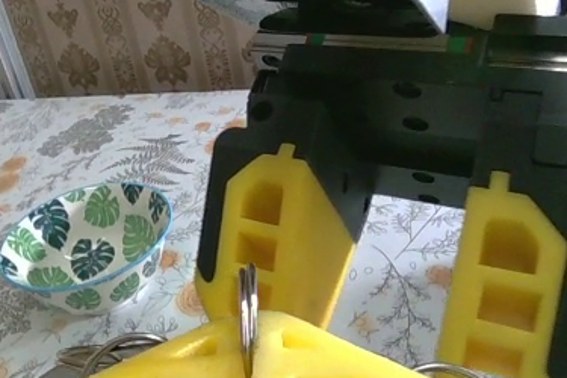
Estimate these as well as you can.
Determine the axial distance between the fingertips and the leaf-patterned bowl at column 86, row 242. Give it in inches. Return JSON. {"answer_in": 12.1}
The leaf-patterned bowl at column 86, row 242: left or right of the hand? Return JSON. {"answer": "left"}
